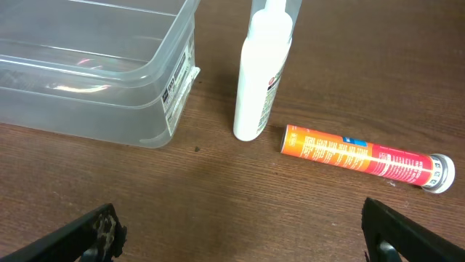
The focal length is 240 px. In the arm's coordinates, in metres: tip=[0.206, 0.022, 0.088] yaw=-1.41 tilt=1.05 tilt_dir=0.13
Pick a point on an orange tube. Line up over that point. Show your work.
Orange tube: pixel (363, 158)
Going straight down, the gripper lands at: (223, 253)
Error right in the picture: about 0.117 m
Error up in the picture: about 0.070 m
Picture right, in the arm's axes = (cos(yaw), sin(yaw)) = (cos(-1.41), sin(-1.41)) = (0.160, -0.987)
Picture up, in the arm's axes = (-sin(yaw), cos(yaw)) = (0.987, 0.160)
Move = error right * picture right + error up * picture up = 0.117 * (0.160, -0.987) + 0.070 * (0.987, 0.160) = (0.088, -0.104) m
Goal = tip + move = (0.206, 0.022) + (0.088, -0.104) = (0.294, -0.082) m
Length of the move = sqrt(0.088^2 + (-0.104)^2) = 0.136 m
Lined up already (within 0.02 m)? 0.136 >= 0.02, so no
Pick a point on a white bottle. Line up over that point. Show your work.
White bottle: pixel (262, 73)
Going straight down, the gripper lands at: (223, 253)
Error right in the picture: about 0.022 m
Error up in the picture: about 0.098 m
Picture right, in the arm's axes = (cos(yaw), sin(yaw)) = (cos(-1.41), sin(-1.41)) = (0.160, -0.987)
Picture up, in the arm's axes = (-sin(yaw), cos(yaw)) = (0.987, 0.160)
Move = error right * picture right + error up * picture up = 0.022 * (0.160, -0.987) + 0.098 * (0.987, 0.160) = (0.100, -0.006) m
Goal = tip + move = (0.206, 0.022) + (0.100, -0.006) = (0.306, 0.016) m
Length of the move = sqrt(0.100^2 + (-0.006)^2) = 0.100 m
Lined up already (within 0.02 m)? 0.100 >= 0.02, so no
